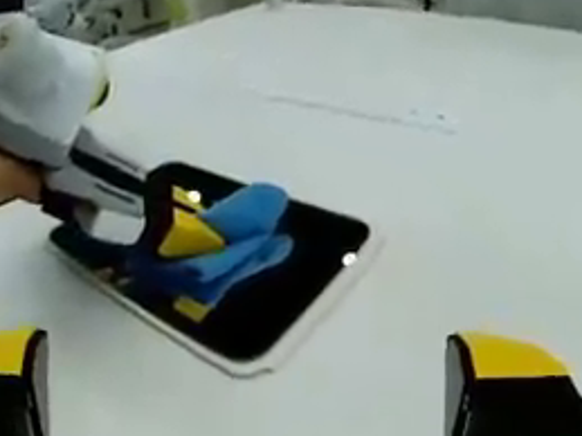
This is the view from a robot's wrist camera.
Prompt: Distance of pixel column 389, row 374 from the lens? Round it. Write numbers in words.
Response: Ten inches

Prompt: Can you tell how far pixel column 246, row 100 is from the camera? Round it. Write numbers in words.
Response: Twenty-four inches

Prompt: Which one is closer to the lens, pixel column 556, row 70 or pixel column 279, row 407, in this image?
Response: Pixel column 279, row 407

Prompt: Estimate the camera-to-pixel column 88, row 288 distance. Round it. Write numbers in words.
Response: Thirteen inches

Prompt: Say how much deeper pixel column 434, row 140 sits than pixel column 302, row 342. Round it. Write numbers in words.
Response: Eight inches

